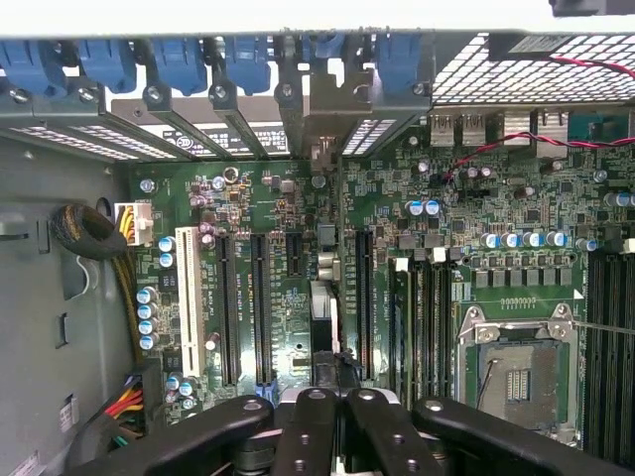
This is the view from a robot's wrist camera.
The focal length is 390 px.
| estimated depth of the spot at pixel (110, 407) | 19.4 cm |
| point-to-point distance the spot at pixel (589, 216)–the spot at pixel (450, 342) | 11.5 cm |
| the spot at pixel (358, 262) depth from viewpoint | 23.2 cm |
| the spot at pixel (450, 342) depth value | 23.8 cm |
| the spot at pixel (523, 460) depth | 8.1 cm |
